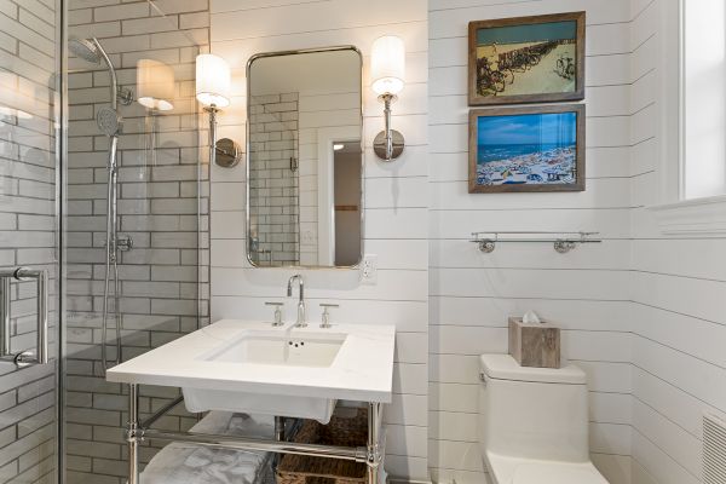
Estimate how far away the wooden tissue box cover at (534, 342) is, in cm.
151.1
